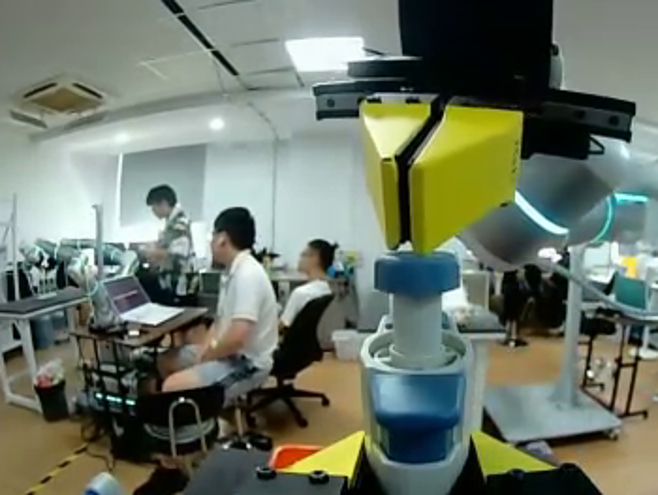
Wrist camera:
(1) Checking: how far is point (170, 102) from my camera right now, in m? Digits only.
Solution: 3.83
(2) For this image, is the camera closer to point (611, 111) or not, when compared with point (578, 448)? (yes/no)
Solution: Yes
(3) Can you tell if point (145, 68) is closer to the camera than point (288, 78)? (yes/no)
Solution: Yes
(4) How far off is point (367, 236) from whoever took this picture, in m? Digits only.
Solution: 5.29
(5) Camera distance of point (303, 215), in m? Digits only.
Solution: 5.38
